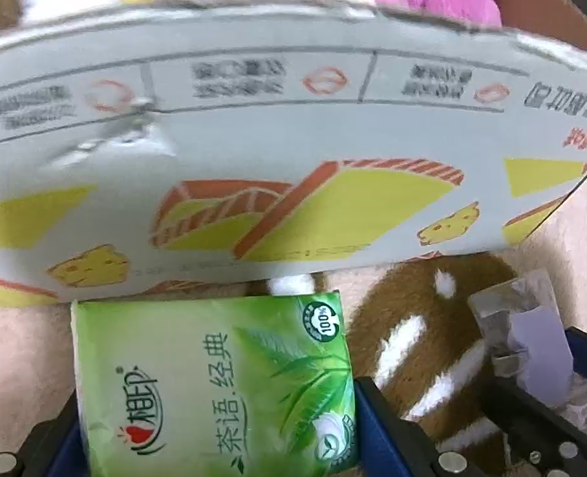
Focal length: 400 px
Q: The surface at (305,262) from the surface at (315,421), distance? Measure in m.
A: 0.060 m.
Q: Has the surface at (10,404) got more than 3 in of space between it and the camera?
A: Yep.
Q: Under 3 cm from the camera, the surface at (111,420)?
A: Nope.
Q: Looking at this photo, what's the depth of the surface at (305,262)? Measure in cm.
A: 13.9 cm.
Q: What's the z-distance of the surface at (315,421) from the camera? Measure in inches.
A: 3.7 in.
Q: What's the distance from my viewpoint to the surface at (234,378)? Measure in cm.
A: 8.7 cm.
